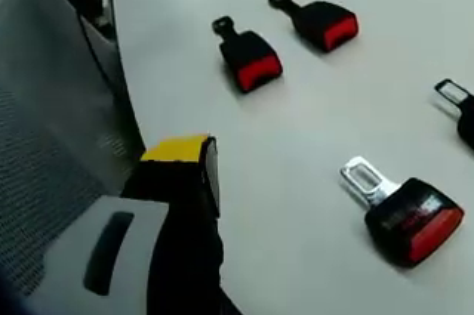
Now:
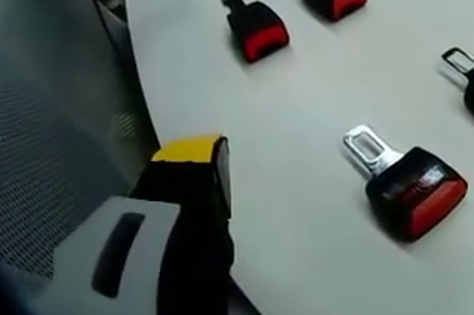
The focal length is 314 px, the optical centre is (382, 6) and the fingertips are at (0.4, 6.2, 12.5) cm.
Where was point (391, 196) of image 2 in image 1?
[390, 225]
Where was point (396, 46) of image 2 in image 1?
[388, 78]
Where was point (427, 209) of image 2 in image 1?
[425, 236]
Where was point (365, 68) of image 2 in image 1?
[358, 100]
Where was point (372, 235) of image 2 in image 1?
[371, 263]
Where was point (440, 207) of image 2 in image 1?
[438, 235]
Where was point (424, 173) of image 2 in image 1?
[422, 203]
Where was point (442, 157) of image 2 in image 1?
[438, 187]
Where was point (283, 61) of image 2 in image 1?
[277, 92]
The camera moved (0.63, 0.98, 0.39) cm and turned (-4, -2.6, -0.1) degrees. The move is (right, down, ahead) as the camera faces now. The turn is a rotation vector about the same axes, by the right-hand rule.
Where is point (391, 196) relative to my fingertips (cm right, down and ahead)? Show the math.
Match in image 1: (390, 225)
Lens distortion: large, but it mostly cancels out here
With the camera's turn undone = (390, 225) rotated by (4, 2.6, 0.1) degrees = (403, 194)
Disparity in x = 403 − 391 = 12 px
Pixels from centre = 403 − 382 = 21 px
Depth = (focal length × move right − pixels from centre × move ahead) / disparity = (314 × 0.63 − 21 × 0.39) / 12 = (197.82 − 8.19) / 12 = 189.63 / 12 = 15.8 cm
Right of the camera ≈ 0.5 cm
Down from the camera ≈ 11.1 cm
Offset = (right, down, depth) − fingertips = (0.5, 11.1, 15.8) − (0.4, 6.2, 12.5) = (0.1, 4.9, 3.3) cm
Is that point where the fingertips would close? no
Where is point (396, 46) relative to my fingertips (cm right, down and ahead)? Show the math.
Match in image 1: (388, 78)
Lens distortion: small
With the camera's turn undone = (388, 78) rotated by (4, 2.6, 0.1) degrees = (402, 55)
Disparity in y = 55 − 46 = 9 px, too small to triangulate
Estimated depth ≈ 30.2 cm
Right of the camera = (x − centre x) × depth / focal length = (396 − 382) × 30.2 / 314 = 1.3 cm
Down from the camera = (y − centre y) × depth / focal length = (46 − 6) × 30.2 / 314 = 3.8 cm
Offset = (right, down, depth) − fingertips = (1.3, 3.8, 30.2) − (0.4, 6.2, 12.5) = (0.9, -2.4, 17.7) cm
Is that point where the fingertips would close? no
